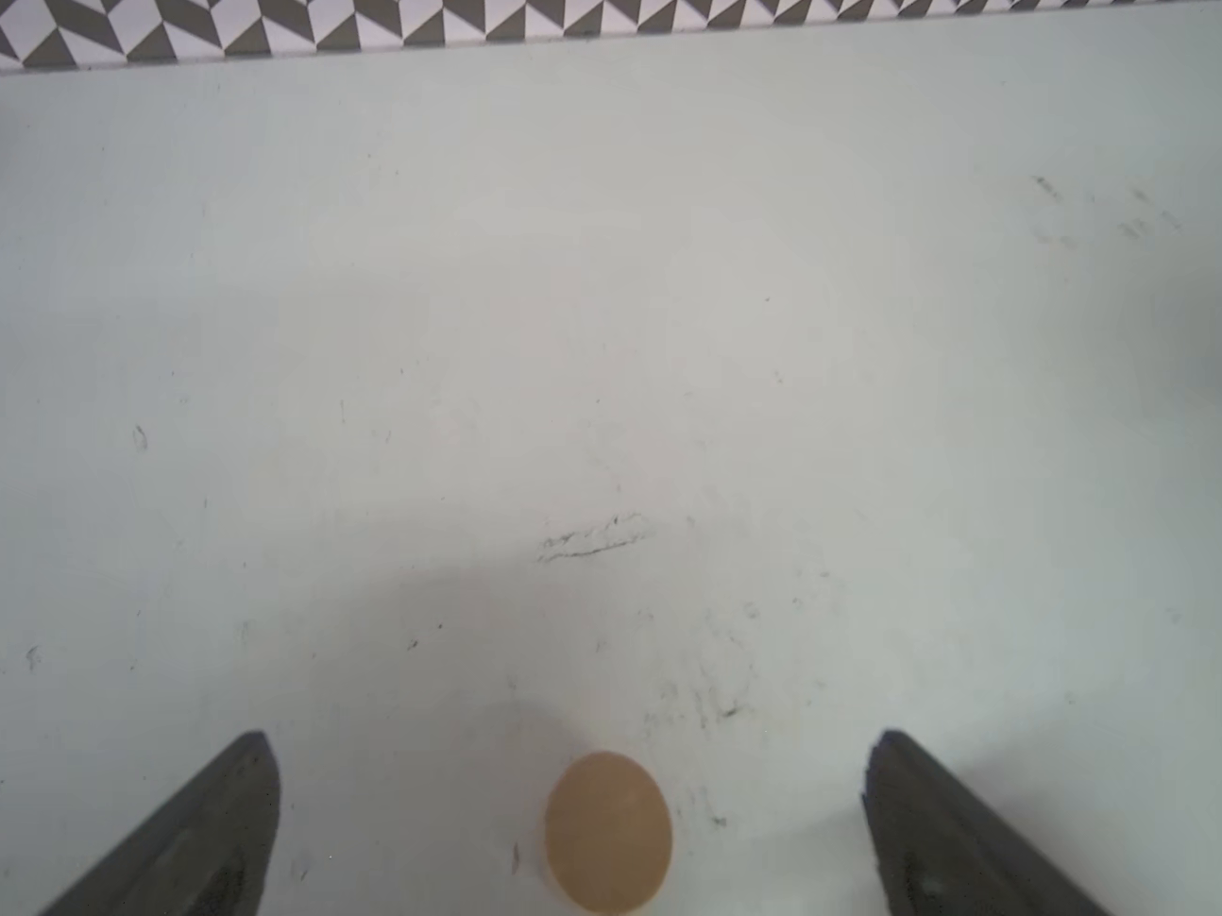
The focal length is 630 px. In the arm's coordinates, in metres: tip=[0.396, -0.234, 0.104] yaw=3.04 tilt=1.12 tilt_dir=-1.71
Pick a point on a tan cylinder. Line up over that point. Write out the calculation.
Tan cylinder: at (609, 827)
Spot straight below the gripper: (539, 823)
Error right in the image ≈ 0.016 m
Error up in the image ≈ -0.001 m
Image right, in the arm's axes = (cos(yaw), sin(yaw)) = (cos(3.04), sin(3.04)) = (-0.995, 0.101)
Image up, in the arm's axes = (-sin(yaw), cos(yaw)) = (-0.101, -0.995)
Move = error right · image right + error up · image up = 0.016 · (-0.995, 0.101) + (-0.001) · (-0.101, -0.995) = (-0.016, 0.003) m
New position = tip + move = (0.396, -0.234) + (-0.016, 0.003) = (0.380, -0.231) m
Distance to move = √((-0.016)² + 0.003²) = 0.016 m
Lined up before the move (within 0.02 m)? 0.016 < 0.02, so yes
